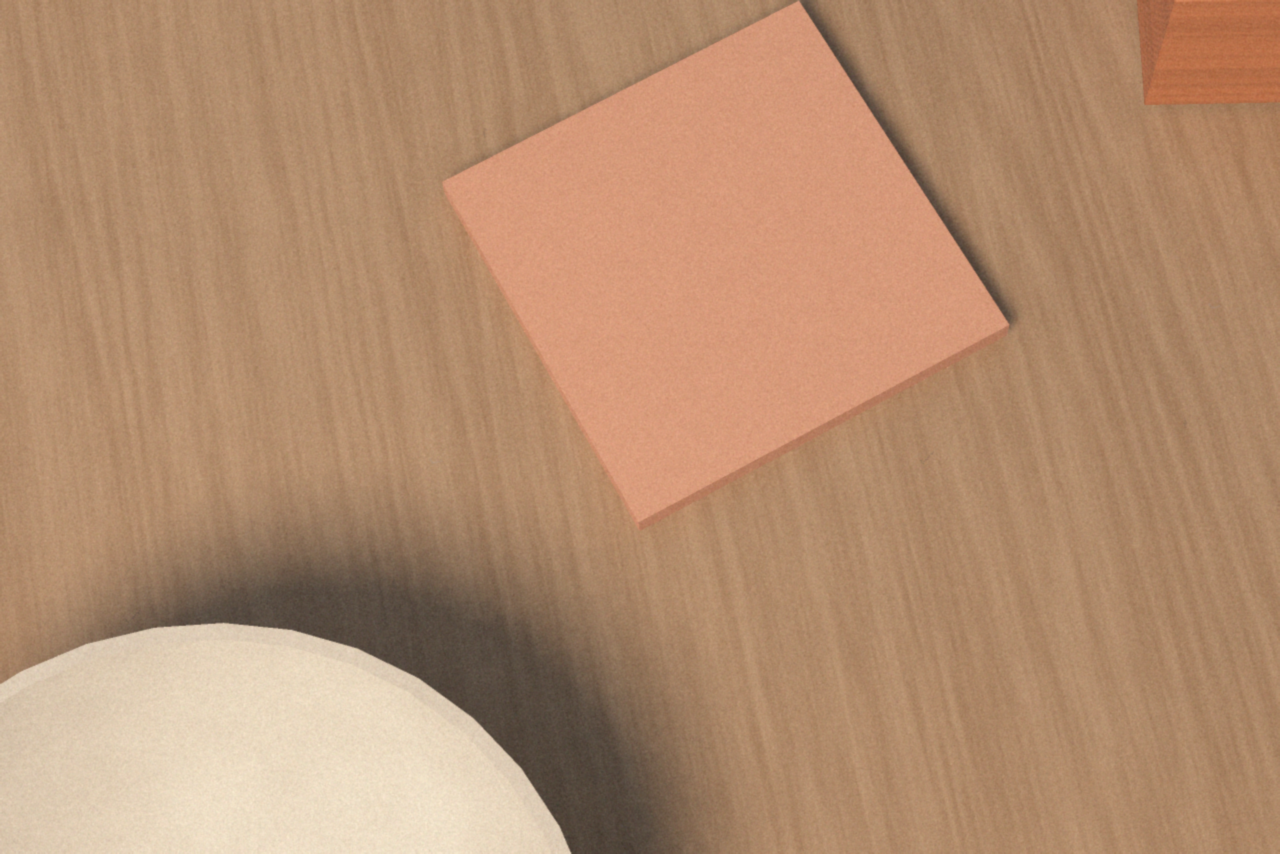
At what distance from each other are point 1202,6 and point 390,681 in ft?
0.659

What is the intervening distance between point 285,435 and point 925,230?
13.5cm

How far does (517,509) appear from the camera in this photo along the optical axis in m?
0.533

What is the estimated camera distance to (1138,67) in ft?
1.838

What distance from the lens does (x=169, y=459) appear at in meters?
0.539

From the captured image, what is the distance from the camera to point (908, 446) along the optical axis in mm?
534

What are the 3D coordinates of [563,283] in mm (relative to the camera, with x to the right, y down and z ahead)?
(-15, -29, 543)

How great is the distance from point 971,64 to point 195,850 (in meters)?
0.224

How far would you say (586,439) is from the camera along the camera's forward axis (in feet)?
1.762

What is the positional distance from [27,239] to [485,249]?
3.77 inches

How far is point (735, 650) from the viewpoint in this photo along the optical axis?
521 millimetres

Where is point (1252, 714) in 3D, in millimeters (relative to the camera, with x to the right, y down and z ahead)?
(116, 55, 512)

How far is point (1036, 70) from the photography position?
22.09 inches

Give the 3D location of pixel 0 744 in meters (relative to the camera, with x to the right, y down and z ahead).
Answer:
(-0.115, 0.057, 0.485)

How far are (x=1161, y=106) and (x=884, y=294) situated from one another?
0.073m

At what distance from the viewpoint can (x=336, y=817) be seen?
1.645 ft

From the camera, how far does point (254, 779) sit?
1.646 feet

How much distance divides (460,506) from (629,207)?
0.231 ft
